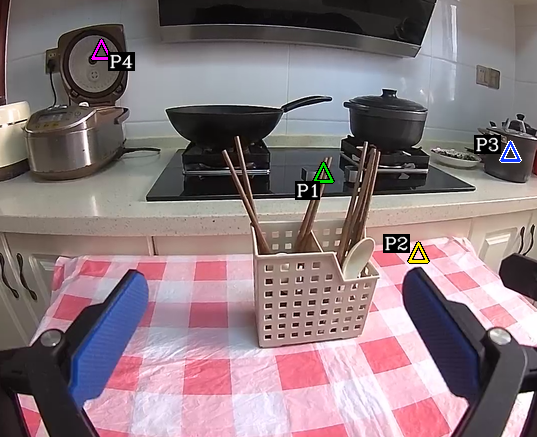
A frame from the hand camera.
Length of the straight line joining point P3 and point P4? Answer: The vector from point P3 to point P4 has a length of 53.5 inches.
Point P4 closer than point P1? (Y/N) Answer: N.
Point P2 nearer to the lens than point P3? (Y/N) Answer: Y.
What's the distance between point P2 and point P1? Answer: Point P1 lies at a distance from point P2 of about 13.7 inches.
